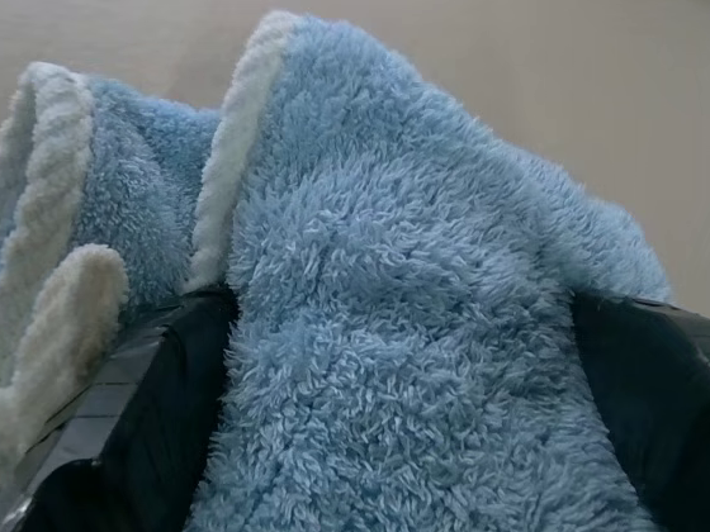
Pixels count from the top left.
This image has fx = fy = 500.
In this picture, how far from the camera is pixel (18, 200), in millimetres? Depth: 85 millimetres.
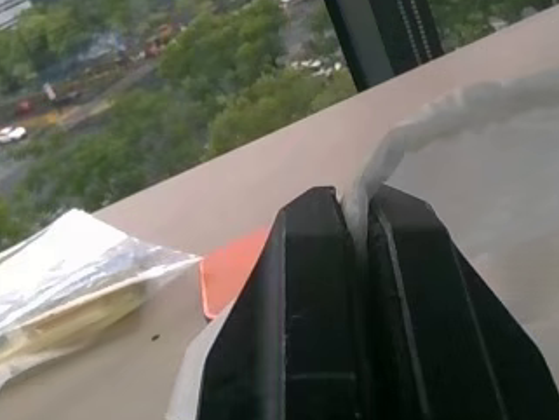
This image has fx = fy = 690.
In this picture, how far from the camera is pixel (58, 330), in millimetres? Depth: 421 millimetres.
